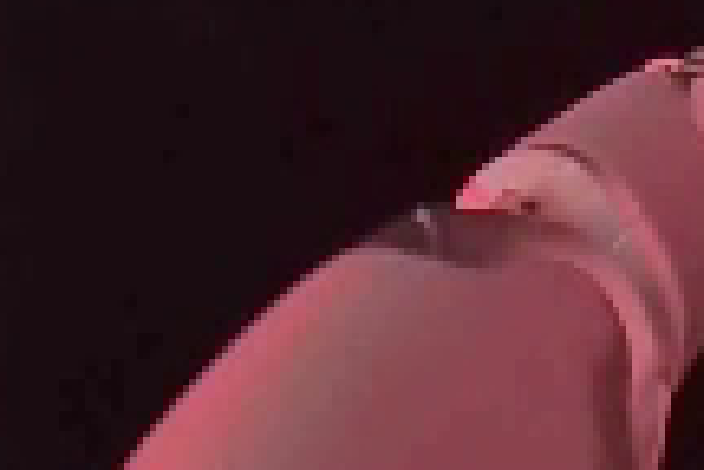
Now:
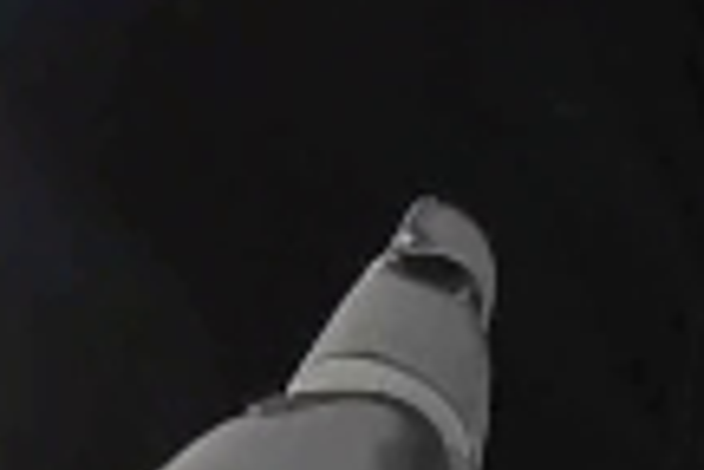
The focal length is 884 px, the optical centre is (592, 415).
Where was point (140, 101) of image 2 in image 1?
out of view
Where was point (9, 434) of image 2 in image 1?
out of view
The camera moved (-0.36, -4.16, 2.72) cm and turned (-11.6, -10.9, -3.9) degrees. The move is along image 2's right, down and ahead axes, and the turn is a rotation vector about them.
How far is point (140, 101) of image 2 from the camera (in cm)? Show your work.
In image 1: out of view, so can't triangulate
Estimated depth ≈ 81.1 cm
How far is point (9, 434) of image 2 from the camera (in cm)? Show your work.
In image 1: out of view, so can't triangulate
Estimated depth ≈ 84.9 cm
